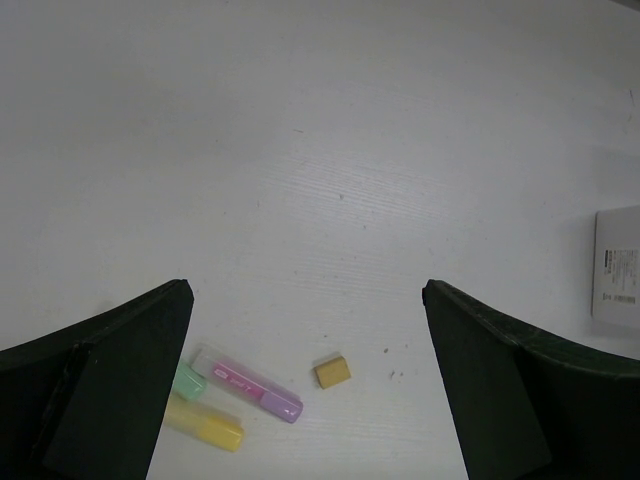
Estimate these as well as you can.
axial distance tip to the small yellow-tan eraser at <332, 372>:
70 mm
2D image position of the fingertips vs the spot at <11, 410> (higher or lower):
higher
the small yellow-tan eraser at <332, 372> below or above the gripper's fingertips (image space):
below
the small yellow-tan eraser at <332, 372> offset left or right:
right by 16 mm
